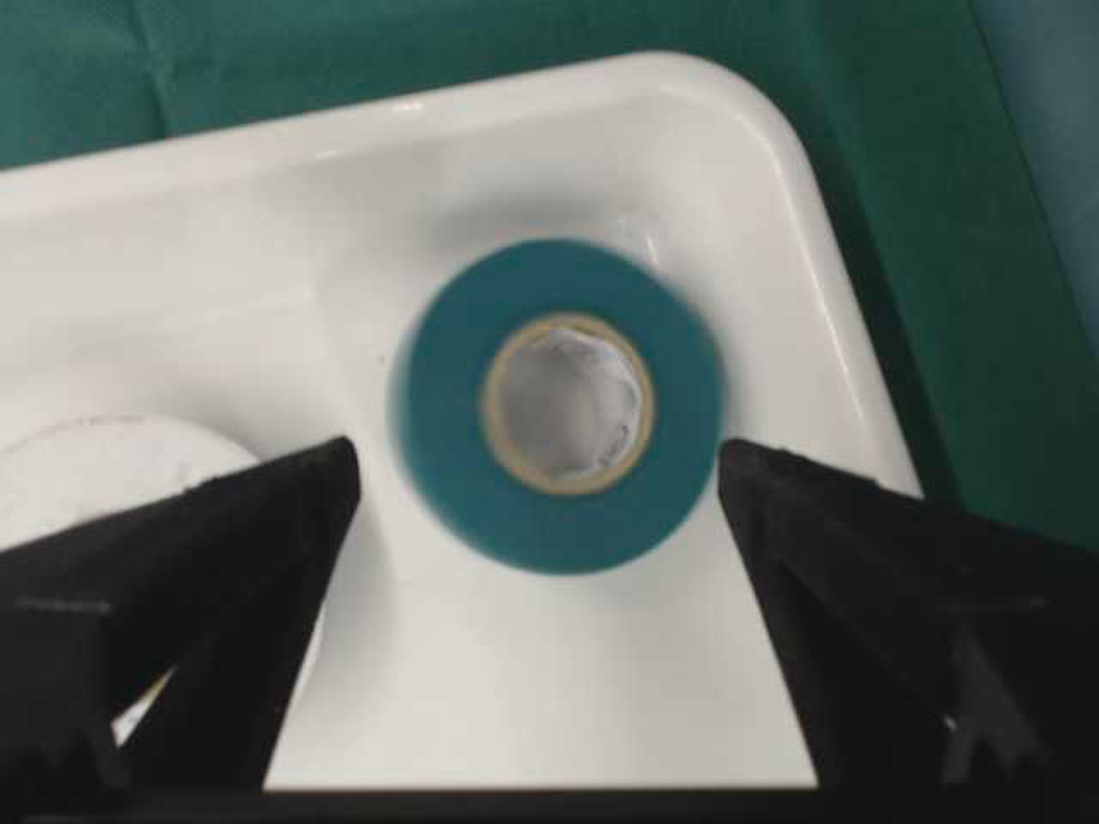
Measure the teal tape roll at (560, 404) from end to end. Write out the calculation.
Actual size ≈ 7.0 cm
Endpoints: (434, 302), (683, 516)
Size in the image = sqrt((683 - 434)^2 + (516 - 302)^2) = 328 px
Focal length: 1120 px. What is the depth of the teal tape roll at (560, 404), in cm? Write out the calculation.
Depth = focal length * actual size / size in the image = 1120 * 7.0 / 328 = 23.9 cm
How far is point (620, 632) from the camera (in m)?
0.25
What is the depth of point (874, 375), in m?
0.23
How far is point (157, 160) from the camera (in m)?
0.21
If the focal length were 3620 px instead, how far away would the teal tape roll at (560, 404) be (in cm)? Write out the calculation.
Depth = focal length * actual size / size in the image = 3620 * 7.0 / 328 = 77.3 cm
